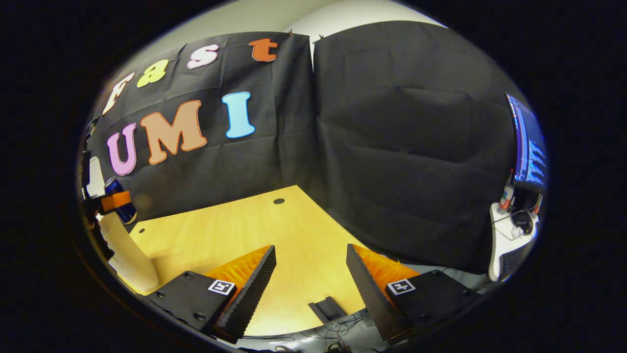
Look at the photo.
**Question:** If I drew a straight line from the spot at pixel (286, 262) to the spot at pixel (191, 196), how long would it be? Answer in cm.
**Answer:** 64.5 centimetres

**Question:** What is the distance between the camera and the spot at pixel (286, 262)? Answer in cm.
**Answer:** 41.2 centimetres

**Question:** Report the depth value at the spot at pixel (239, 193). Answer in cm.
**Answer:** 82.8 centimetres

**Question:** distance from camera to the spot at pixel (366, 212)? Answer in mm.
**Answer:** 908 millimetres

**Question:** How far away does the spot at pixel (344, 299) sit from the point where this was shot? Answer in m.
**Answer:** 0.276 metres

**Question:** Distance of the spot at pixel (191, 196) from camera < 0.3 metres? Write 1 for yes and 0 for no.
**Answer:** 0

